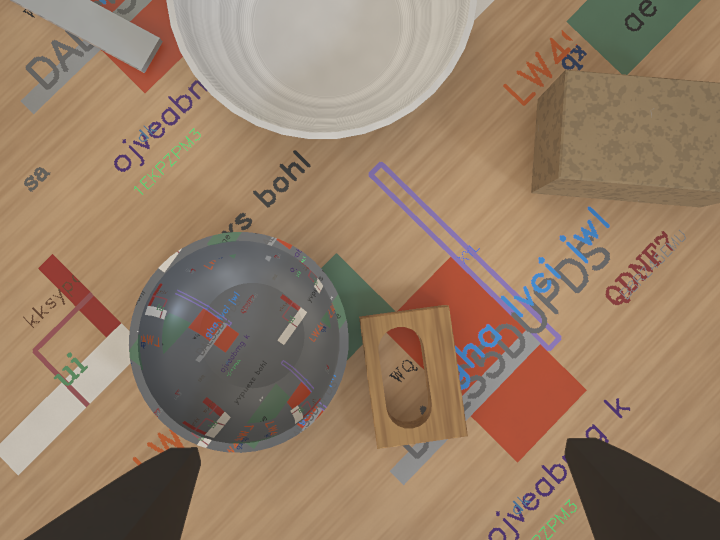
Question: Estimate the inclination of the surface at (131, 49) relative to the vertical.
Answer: 90 deg.

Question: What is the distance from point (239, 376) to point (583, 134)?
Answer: 198mm.

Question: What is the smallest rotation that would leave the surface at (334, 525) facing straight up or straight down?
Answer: 0 deg.

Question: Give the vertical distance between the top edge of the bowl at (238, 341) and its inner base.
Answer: 24mm.

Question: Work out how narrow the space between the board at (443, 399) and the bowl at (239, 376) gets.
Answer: 11mm.

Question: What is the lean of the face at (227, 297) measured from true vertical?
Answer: 90 deg.

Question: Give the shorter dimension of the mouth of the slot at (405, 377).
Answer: 22mm.

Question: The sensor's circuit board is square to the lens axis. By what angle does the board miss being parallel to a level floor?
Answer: 2 deg.

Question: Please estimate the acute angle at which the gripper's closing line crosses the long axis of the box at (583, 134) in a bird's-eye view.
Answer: 7 deg.

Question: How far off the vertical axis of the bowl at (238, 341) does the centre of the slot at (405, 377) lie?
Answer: 79mm.

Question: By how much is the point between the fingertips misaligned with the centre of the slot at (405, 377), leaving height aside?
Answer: 17mm.

